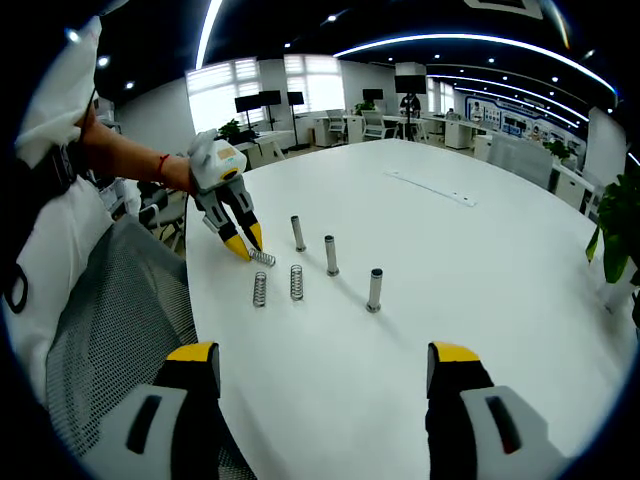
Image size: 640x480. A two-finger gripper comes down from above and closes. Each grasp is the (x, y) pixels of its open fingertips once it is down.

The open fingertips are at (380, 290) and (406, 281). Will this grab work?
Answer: No

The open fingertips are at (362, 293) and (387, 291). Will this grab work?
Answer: Yes

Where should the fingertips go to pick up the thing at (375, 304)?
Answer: [[352, 299], [396, 284]]

